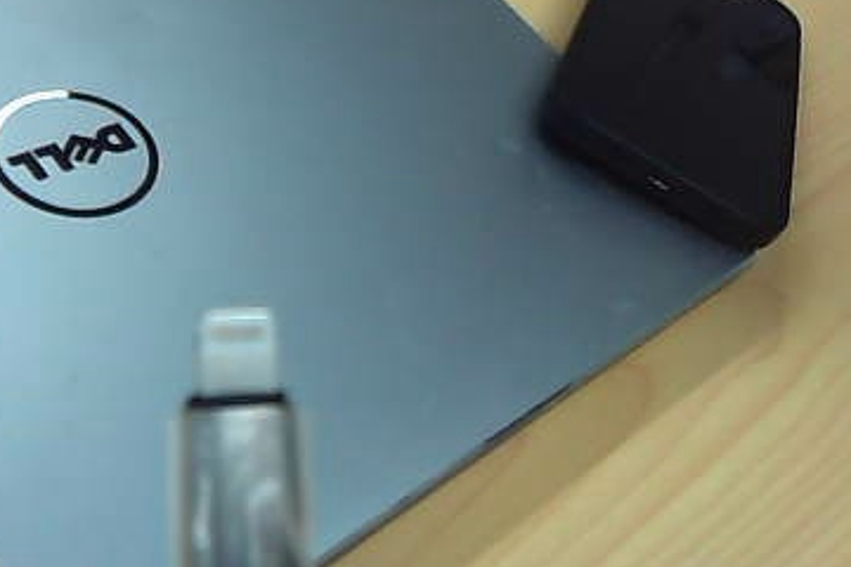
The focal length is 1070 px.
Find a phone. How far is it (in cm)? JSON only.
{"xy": [677, 81], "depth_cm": 34.2}
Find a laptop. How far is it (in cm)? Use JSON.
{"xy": [15, 105], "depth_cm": 26.2}
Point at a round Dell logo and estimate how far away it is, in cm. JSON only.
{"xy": [72, 152], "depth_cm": 25.9}
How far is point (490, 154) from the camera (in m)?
0.306
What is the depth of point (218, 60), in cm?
29.4
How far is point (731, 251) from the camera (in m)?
0.313
